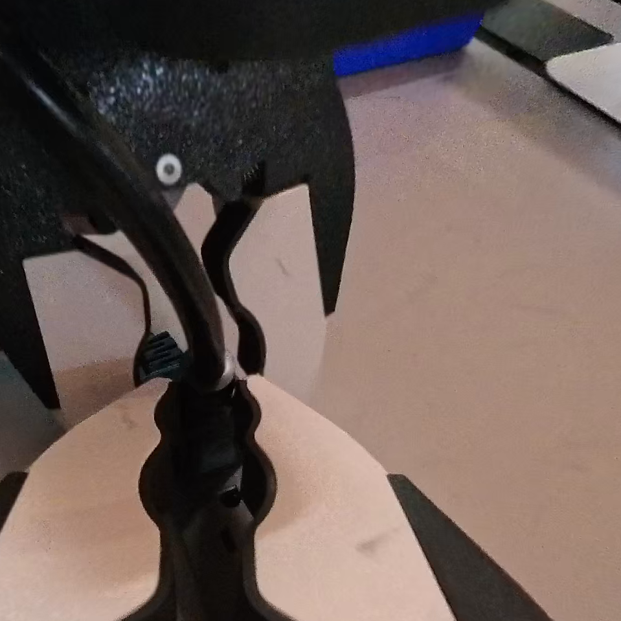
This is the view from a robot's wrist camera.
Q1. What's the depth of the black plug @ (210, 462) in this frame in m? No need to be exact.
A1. 0.15 metres

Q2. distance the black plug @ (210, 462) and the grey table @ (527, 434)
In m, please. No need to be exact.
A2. 0.15 metres

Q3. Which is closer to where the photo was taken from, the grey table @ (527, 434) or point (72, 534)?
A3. Point (72, 534)

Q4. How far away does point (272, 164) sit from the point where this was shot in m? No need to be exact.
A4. 0.14 metres

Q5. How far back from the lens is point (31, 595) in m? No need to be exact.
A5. 0.06 metres

